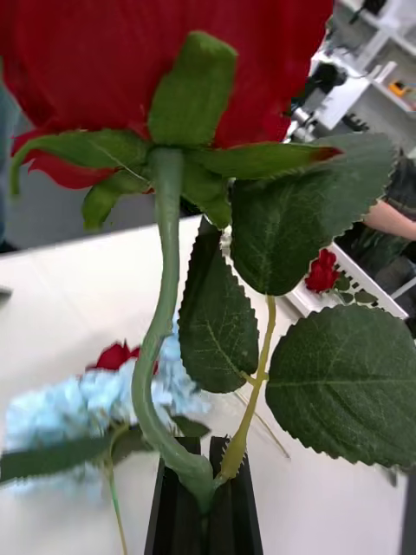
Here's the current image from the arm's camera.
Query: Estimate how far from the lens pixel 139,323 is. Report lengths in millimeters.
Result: 551 millimeters
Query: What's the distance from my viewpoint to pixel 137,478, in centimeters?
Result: 39.6 centimeters
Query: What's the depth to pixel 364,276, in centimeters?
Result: 95.4 centimeters
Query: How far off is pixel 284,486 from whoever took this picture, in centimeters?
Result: 49.7 centimeters
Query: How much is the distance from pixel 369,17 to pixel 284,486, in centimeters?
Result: 612.9 centimeters
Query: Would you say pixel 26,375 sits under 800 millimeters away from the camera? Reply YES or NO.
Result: YES
